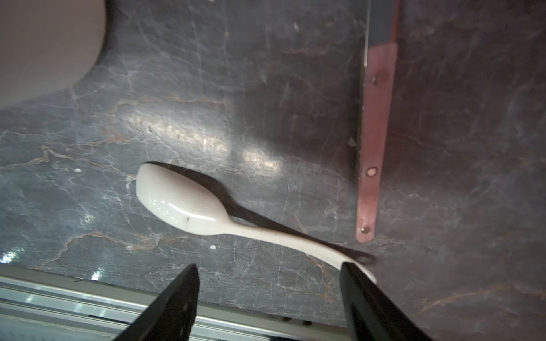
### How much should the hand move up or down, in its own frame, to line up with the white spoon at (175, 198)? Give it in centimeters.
Up 2.0 centimeters

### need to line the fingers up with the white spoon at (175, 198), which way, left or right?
Left

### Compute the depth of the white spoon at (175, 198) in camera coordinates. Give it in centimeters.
11.7 centimeters

